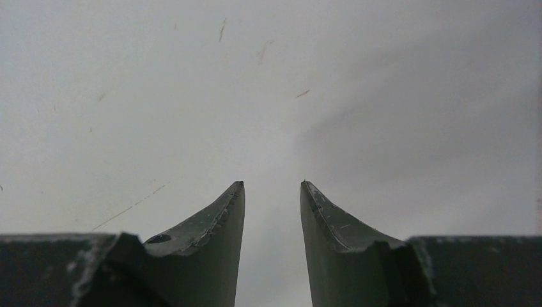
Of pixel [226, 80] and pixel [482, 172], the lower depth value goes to pixel [226, 80].
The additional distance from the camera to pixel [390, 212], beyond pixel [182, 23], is 8.5 cm.
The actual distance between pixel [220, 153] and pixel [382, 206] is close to 14.9 cm.
